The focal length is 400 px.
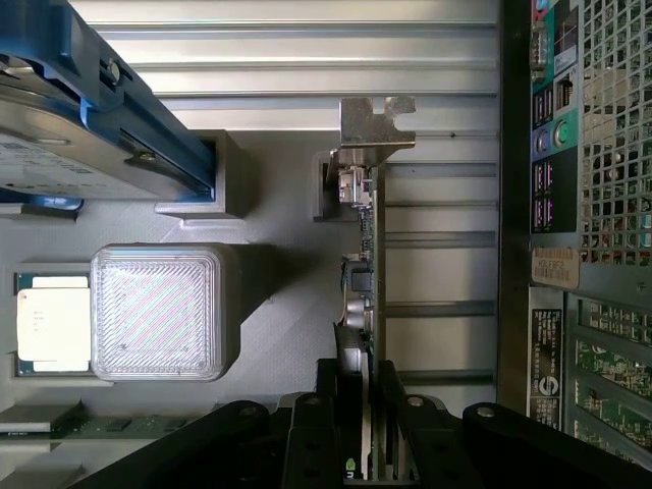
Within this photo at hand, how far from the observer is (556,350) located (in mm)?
210

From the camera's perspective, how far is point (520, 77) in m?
0.21

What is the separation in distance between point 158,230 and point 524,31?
0.733 ft

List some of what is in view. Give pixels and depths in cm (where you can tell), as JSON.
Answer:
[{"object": "edge-up gpu", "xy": [370, 256]}, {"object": "grey tray", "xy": [295, 315], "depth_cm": 22.3}]

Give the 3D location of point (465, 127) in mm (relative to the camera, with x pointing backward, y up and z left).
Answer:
(-228, 69, -80)

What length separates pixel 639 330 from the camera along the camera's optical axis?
6.53 inches

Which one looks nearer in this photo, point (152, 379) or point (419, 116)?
point (152, 379)

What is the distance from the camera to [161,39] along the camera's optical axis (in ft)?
0.75

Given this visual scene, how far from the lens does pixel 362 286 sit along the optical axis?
0.15 m

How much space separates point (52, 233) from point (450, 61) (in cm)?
24.3

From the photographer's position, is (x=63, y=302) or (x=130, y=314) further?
(x=63, y=302)

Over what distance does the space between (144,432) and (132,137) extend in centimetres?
16.1

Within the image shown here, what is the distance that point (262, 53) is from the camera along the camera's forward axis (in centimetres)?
22.8

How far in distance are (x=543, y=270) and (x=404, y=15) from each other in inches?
6.30

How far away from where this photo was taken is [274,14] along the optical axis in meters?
0.23

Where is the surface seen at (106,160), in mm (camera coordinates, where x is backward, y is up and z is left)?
(-130, 29, 72)

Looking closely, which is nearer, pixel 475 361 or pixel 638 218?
pixel 638 218

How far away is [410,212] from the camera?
0.23m
